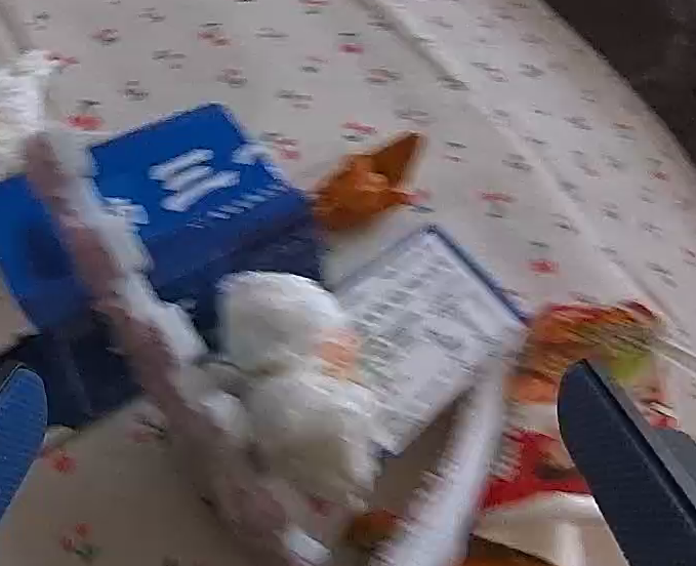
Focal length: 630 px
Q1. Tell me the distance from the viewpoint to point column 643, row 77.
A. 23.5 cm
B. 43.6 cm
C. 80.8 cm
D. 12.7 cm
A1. B

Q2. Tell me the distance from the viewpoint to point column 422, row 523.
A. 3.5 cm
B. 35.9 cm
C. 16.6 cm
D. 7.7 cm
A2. C

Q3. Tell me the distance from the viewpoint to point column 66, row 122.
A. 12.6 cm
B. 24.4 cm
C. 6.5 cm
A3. B

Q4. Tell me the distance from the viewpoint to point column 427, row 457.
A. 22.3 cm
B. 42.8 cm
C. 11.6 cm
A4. A

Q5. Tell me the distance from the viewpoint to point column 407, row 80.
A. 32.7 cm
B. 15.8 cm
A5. A

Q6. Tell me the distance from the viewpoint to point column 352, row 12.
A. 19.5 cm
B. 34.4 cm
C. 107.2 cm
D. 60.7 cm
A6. B

